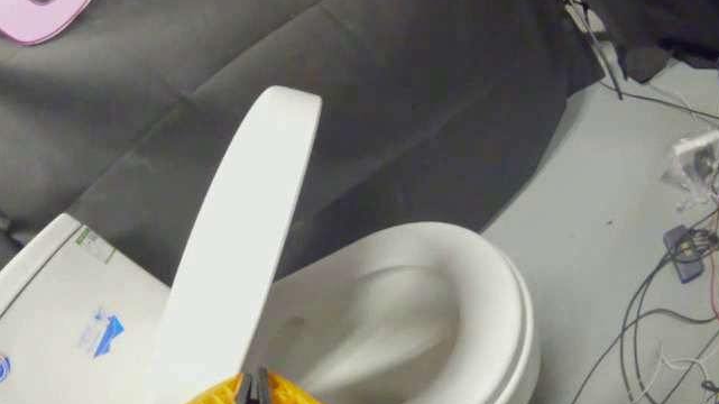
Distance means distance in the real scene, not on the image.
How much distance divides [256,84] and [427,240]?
45.3cm

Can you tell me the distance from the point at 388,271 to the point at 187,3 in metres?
0.61

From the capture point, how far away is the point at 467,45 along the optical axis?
68.4 cm

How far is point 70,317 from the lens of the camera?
30.9 cm

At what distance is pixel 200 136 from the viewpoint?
2.020 feet

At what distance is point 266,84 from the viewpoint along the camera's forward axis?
616 mm

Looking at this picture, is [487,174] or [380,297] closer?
[380,297]

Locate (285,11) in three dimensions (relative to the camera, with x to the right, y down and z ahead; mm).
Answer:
(-106, -397, 575)

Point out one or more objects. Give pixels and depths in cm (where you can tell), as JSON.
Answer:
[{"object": "bowl", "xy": [385, 343]}, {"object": "toilet lid", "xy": [239, 254]}, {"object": "floor", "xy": [598, 185]}, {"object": "tank", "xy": [60, 343], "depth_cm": 27.7}, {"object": "seat", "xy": [486, 321], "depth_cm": 25.1}, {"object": "black cloth wall", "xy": [317, 29], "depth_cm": 60.2}]

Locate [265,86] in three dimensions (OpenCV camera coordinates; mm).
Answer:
(-157, -240, 617)

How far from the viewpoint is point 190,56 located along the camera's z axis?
55.9 centimetres

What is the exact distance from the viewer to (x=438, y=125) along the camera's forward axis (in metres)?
0.73

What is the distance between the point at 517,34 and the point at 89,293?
3.231 ft

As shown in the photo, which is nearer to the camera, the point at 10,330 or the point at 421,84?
the point at 10,330

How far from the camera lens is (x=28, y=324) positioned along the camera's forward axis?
0.26 metres

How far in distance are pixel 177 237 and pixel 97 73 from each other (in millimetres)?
415

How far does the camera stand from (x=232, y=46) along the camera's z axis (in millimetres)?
575

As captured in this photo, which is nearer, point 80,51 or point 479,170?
point 80,51
